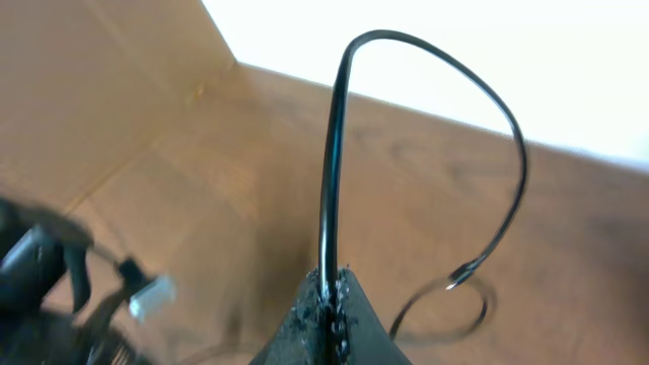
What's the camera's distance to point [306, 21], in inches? ~25.5 in
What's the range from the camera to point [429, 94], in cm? ~58.5 cm
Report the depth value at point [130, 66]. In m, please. ~0.788 m
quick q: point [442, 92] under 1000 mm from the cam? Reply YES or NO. YES
